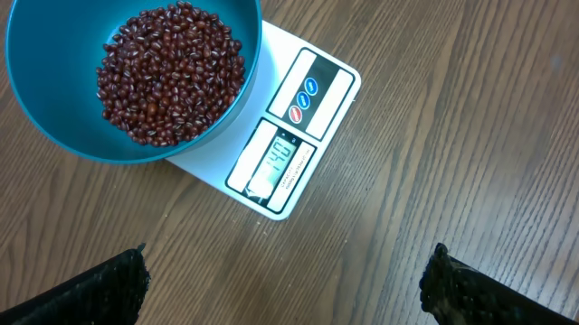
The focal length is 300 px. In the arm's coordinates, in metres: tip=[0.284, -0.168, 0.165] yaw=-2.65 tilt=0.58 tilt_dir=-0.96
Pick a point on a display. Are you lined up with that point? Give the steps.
Display: at (278, 156)
Spot straight below the gripper: (304, 223)
Error right in the picture ≈ -0.022 m
Error up in the picture ≈ 0.058 m
Picture right, in the arm's axes = (cos(yaw), sin(yaw)) = (cos(-2.65), sin(-2.65)) = (-0.882, -0.472)
Picture up, in the arm's axes = (-sin(yaw), cos(yaw)) = (0.472, -0.882)
Move = error right × picture right + error up × picture up = -0.022 × (-0.882, -0.472) + 0.058 × (0.472, -0.882) = (0.047, -0.041) m
Target = tip + move = (0.284, -0.168) + (0.047, -0.041) = (0.331, -0.209) m
Length of the move = √(0.047² + (-0.041)²) = 0.062 m
Lined up (within 0.02 m)? 0.062 ≥ 0.02, so no
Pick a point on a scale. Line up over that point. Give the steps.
Scale: at (256, 158)
Spot straight below the gripper: (304, 223)
Error right in the picture ≈ -0.041 m
Error up in the picture ≈ 0.056 m
Picture right, in the arm's axes = (cos(yaw), sin(yaw)) = (cos(-2.65), sin(-2.65)) = (-0.882, -0.472)
Picture up, in the arm's axes = (-sin(yaw), cos(yaw)) = (0.472, -0.882)
Move = error right × picture right + error up × picture up = -0.041 × (-0.882, -0.472) + 0.056 × (0.472, -0.882) = (0.063, -0.030) m
Target = tip + move = (0.284, -0.168) + (0.063, -0.030) = (0.347, -0.198) m
Length of the move = √(0.063² + (-0.030)²) = 0.070 m
Lined up to begin with (within 0.02 m)? 0.070 ≥ 0.02, so no
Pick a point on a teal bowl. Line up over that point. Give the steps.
Teal bowl: at (59, 31)
Spot straight below the gripper: (304, 223)
Error right in the picture ≈ -0.178 m
Error up in the picture ≈ 0.143 m
Picture right, in the arm's axes = (cos(yaw), sin(yaw)) = (cos(-2.65), sin(-2.65)) = (-0.882, -0.472)
Picture up, in the arm's axes = (-sin(yaw), cos(yaw)) = (0.472, -0.882)
Move = error right × picture right + error up × picture up = -0.178 × (-0.882, -0.472) + 0.143 × (0.472, -0.882) = (0.224, -0.042) m
Target = tip + move = (0.284, -0.168) + (0.224, -0.042) = (0.508, -0.210) m
Length of the move = √(0.224² + (-0.042)²) = 0.228 m
Lined up to begin with (within 0.02 m)? 0.228 ≥ 0.02, so no
